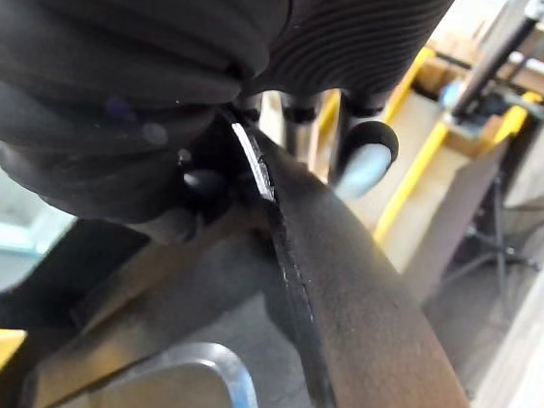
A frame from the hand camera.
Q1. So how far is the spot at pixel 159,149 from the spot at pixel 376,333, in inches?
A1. ~3.4 inches.

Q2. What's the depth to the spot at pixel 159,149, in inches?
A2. ~3.1 inches.

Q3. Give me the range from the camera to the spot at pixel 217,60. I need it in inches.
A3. ~2.1 inches.

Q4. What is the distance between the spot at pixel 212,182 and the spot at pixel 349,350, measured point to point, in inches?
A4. ~3.3 inches.

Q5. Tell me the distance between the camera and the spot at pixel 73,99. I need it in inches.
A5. ~2.0 inches.

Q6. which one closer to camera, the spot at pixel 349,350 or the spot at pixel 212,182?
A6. The spot at pixel 349,350.

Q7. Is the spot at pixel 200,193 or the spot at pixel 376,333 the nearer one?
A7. The spot at pixel 376,333.

